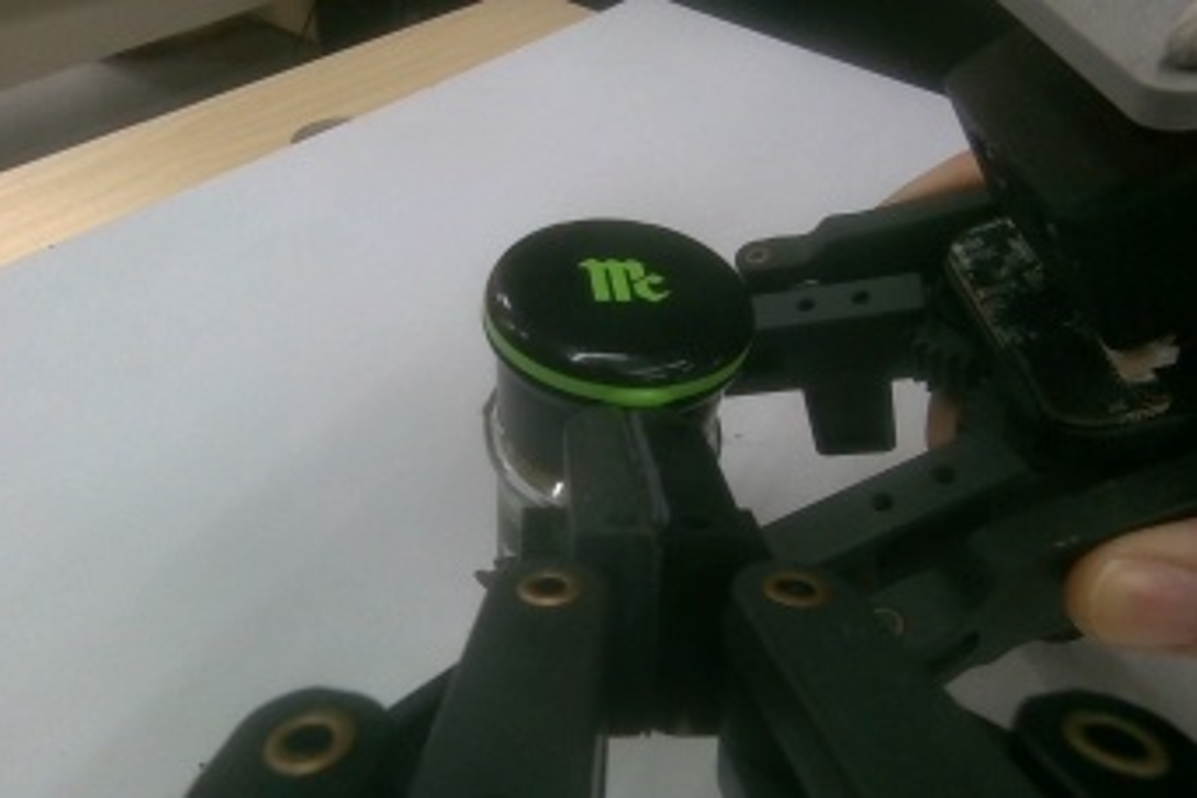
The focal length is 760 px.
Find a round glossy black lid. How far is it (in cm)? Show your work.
Position in the image: (617, 306)
Opposite edges: (484, 313), (750, 313)
Span in the image = 750 - 484 = 266 px
True span: about 3.3 cm
Distance = focal length * true span / span in the image = 760 * 3.3 / 266 = 9.4 cm
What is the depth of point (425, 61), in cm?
46.6
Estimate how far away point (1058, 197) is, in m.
0.088
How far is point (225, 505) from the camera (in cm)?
21.3
